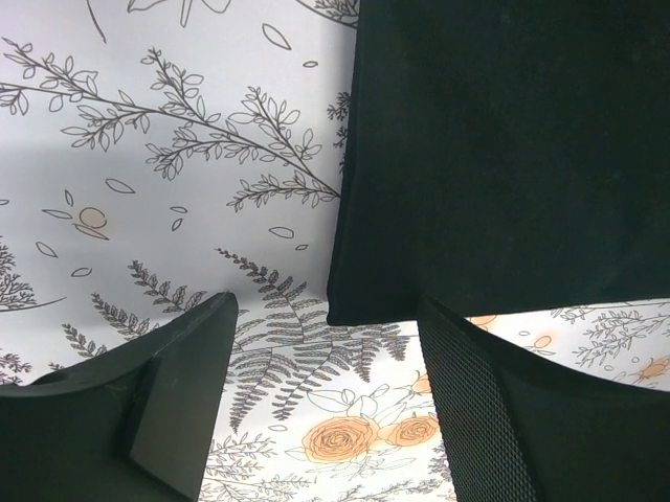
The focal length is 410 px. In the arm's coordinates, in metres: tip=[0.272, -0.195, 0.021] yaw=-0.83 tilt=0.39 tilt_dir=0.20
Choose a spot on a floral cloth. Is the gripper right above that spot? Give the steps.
Floral cloth: at (173, 130)
Where the gripper would land: (318, 291)
Offset right in the picture ~ -0.042 m
Offset up in the picture ~ 0.063 m
Picture right, in the arm's axes = (cos(yaw), sin(yaw)) = (cos(-0.83), sin(-0.83)) = (0.675, -0.738)
Picture up, in the arm's axes = (-sin(yaw), cos(yaw)) = (0.738, 0.675)
Move = offset right * picture right + offset up * picture up = -0.042 * (0.675, -0.738) + 0.063 * (0.738, 0.675) = (0.018, 0.074) m
Goal = tip + move = (0.272, -0.195) + (0.018, 0.074) = (0.290, -0.121) m
Distance to move = sqrt(0.018**2 + 0.074**2) = 0.076 m
Lined up (within 0.02 m)? 0.076 >= 0.02, so no
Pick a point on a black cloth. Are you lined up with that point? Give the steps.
Black cloth: at (506, 188)
Where the gripper would land: (318, 291)
Offset right in the picture ~ 0.065 m
Offset up in the picture ~ 0.038 m
Picture right, in the arm's axes = (cos(yaw), sin(yaw)) = (cos(-0.83), sin(-0.83)) = (0.675, -0.738)
Picture up, in the arm's axes = (-sin(yaw), cos(yaw)) = (0.738, 0.675)
Move = offset right * picture right + offset up * picture up = 0.065 * (0.675, -0.738) + 0.038 * (0.738, 0.675) = (0.072, -0.022) m
Goal = tip + move = (0.272, -0.195) + (0.072, -0.022) = (0.344, -0.217) m
Distance to move = sqrt(0.072**2 + (-0.022)**2) = 0.075 m
Lined up (within 0.02 m)? 0.075 >= 0.02, so no
